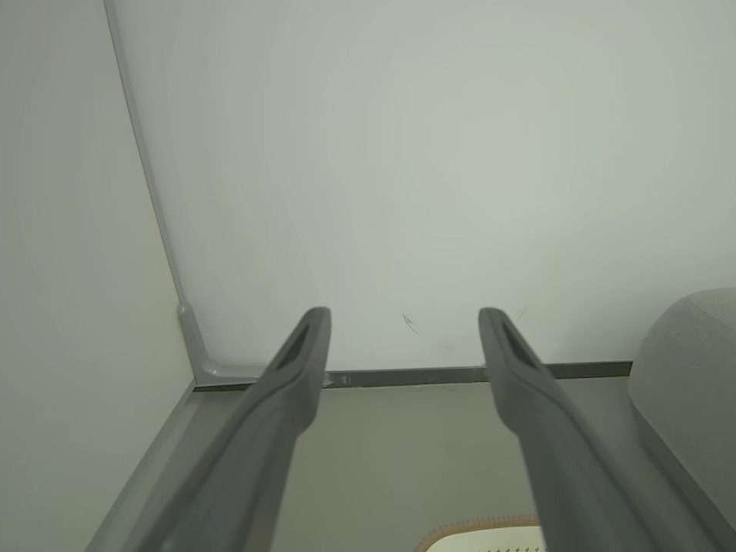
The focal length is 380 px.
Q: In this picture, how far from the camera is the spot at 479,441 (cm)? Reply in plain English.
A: The depth of the spot at 479,441 is 76.4 cm.
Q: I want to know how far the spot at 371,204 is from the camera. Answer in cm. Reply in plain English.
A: The z-distance from the camera to the spot at 371,204 is 79.2 cm.
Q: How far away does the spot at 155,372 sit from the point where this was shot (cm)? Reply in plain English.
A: The spot at 155,372 appears at a camera distance of 76.3 cm.
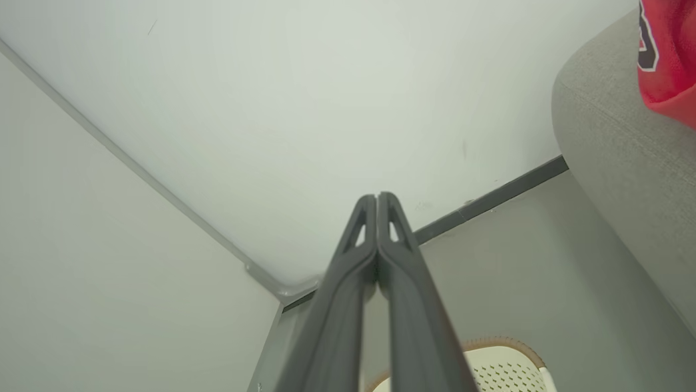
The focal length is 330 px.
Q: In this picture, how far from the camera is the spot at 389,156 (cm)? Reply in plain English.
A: The depth of the spot at 389,156 is 86.4 cm.
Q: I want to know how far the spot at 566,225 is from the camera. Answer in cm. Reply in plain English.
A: The z-distance from the camera to the spot at 566,225 is 69.8 cm.
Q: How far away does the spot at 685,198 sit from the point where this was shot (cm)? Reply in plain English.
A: The spot at 685,198 appears at a camera distance of 25.0 cm.
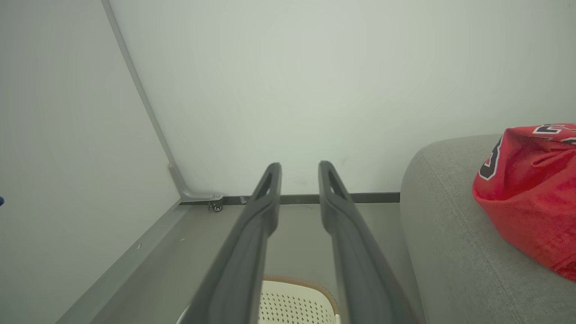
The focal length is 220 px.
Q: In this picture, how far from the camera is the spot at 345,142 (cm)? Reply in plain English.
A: The depth of the spot at 345,142 is 81.9 cm.
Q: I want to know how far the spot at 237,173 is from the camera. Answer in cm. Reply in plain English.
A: The z-distance from the camera to the spot at 237,173 is 101.4 cm.
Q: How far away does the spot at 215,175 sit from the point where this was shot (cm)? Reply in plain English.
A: The spot at 215,175 appears at a camera distance of 104.8 cm.
